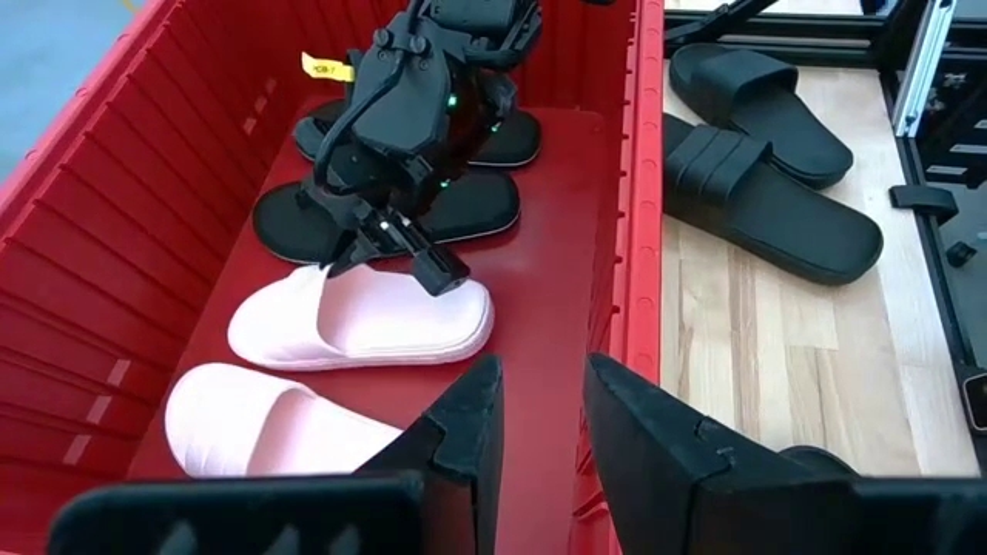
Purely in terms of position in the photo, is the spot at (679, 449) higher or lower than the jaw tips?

Lower.

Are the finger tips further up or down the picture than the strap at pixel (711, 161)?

Down.

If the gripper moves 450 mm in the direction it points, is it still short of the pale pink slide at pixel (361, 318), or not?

No.

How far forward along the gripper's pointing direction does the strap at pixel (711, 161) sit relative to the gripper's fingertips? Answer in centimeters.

39.5

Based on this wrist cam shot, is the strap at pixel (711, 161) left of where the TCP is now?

No.

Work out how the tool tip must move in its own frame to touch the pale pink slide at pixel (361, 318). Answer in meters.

0.135 to the left; 0.130 down; 0.320 forward

